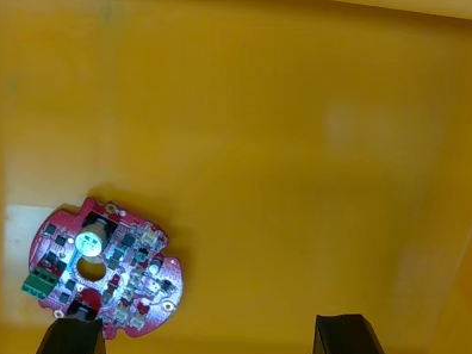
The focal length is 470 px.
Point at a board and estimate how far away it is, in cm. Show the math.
Location: (105, 278)
Opposite edges: (33, 239), (181, 301)
Span in pixels = sqrt((181 - 33)**2 + (301 - 239)**2) = 160 px
Actual span ~ 9.2 cm
Depth = focal length * actual span / span in pixels = 470 * 9.2 / 160 = 27.0 cm
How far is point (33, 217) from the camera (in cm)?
26.5
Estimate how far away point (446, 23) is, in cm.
23.3
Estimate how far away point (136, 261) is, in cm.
26.3
